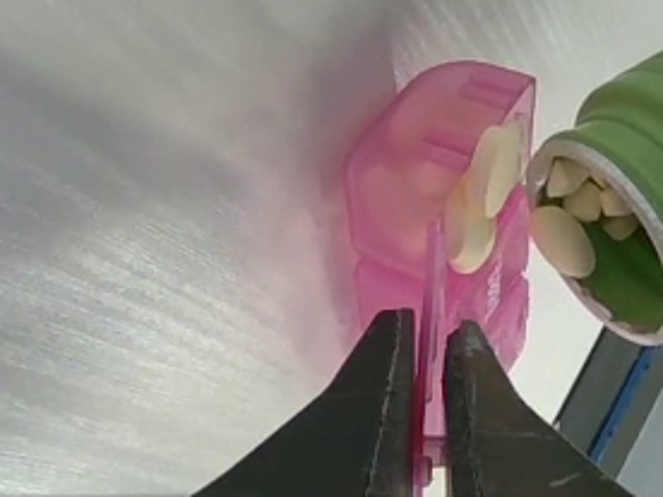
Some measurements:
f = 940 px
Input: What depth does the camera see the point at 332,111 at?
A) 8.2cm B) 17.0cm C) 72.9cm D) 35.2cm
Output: B
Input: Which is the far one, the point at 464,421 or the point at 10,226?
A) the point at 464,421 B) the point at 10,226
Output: B
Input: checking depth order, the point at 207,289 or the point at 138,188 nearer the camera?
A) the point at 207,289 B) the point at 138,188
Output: B
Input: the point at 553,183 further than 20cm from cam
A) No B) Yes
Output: A
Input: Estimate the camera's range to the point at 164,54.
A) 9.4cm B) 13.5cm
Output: B
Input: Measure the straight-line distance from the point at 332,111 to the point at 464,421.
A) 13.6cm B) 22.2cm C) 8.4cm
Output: C
